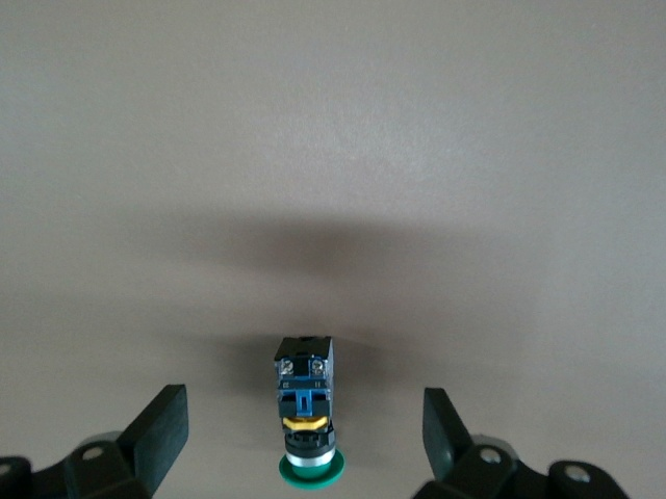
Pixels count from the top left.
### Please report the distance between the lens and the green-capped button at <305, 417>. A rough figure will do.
21 centimeters

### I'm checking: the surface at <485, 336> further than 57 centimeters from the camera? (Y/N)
N

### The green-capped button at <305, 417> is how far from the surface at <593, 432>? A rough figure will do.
18 centimeters

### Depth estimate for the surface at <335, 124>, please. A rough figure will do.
23 centimeters

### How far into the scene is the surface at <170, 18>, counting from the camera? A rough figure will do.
22 centimeters

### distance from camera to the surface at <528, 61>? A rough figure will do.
22 centimeters

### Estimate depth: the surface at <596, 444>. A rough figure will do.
25 centimeters

